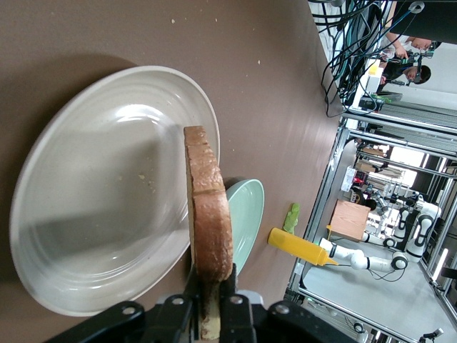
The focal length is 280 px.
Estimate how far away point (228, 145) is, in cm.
37.6
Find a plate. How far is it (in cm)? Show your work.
Pixel: (93, 214)
Opposite edges: (66, 314), (156, 66)
Apparent size = √((156 - 66)² + (314 - 66)²) = 264 px
True size ≈ 18.0 cm
Depth = focal length × true size / apparent size = 280 × 18.0 / 264 = 19.1 cm
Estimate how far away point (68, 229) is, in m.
0.19
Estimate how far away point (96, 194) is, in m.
0.20
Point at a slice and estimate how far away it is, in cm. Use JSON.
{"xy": [208, 221], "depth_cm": 12.5}
